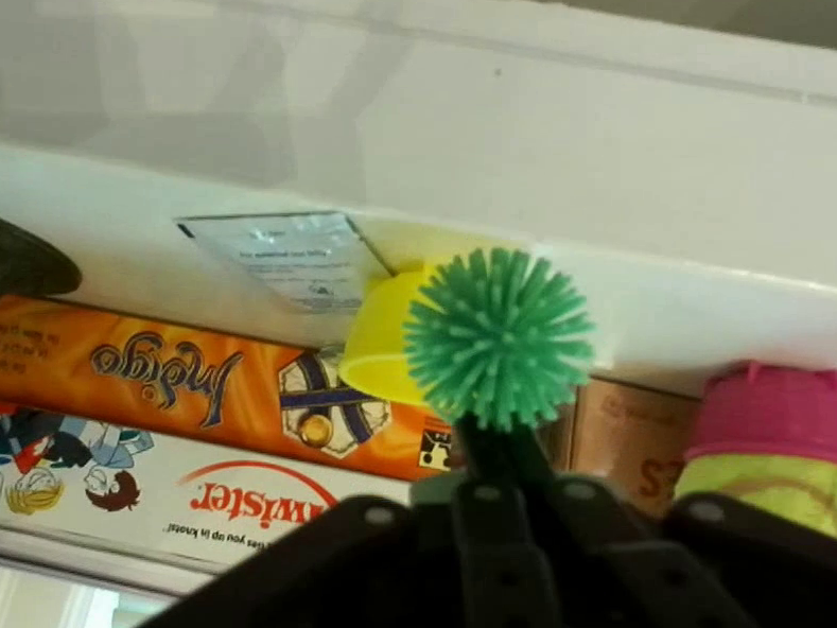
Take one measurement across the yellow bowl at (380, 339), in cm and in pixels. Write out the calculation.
Physical size: about 4.3 cm
Edge pixels: (384, 400), (389, 278)
Apparent size = sqrt((389 - 384)^2 + (400 - 278)^2) = 122 px
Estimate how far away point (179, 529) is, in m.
0.330
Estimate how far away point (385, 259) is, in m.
0.252
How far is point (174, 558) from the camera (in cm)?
33.1
